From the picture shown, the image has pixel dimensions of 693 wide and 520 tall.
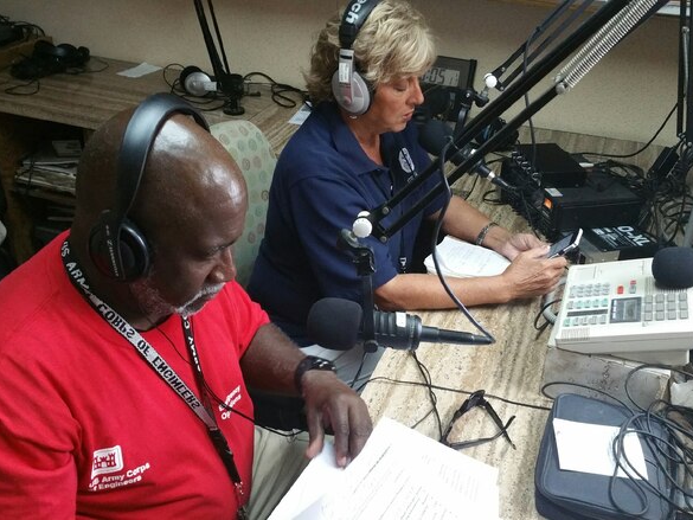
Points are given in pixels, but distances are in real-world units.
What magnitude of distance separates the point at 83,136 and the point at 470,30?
146 cm

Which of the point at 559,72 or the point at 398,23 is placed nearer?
the point at 559,72

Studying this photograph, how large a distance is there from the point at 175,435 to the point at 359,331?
1.01 feet

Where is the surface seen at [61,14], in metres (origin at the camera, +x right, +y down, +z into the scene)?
(-1.13, -0.97, 2.76)

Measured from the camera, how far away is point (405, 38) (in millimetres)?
1457

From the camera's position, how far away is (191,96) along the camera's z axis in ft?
8.16

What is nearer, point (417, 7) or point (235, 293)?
point (235, 293)

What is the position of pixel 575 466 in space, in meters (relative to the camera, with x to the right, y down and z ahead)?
(0.33, 0.30, 1.00)

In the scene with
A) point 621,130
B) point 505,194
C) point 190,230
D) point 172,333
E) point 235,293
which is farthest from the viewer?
point 621,130

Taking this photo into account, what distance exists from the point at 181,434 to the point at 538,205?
1.10 metres

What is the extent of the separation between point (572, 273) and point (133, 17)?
2.08 meters

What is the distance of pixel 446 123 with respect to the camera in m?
1.82

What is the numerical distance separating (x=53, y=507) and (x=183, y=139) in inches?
18.8

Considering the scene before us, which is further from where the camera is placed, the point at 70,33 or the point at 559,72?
the point at 70,33

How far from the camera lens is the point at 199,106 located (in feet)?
7.90

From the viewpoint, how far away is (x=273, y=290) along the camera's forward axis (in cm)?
163

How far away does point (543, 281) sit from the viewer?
145 cm

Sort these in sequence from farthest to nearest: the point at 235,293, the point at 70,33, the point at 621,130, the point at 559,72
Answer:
the point at 70,33 → the point at 621,130 → the point at 235,293 → the point at 559,72

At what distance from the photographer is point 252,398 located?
1.31m

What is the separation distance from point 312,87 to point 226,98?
3.02 feet

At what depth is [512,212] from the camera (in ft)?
6.10

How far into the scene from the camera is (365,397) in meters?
1.20

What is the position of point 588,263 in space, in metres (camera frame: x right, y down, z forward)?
(0.53, 0.01, 1.50)
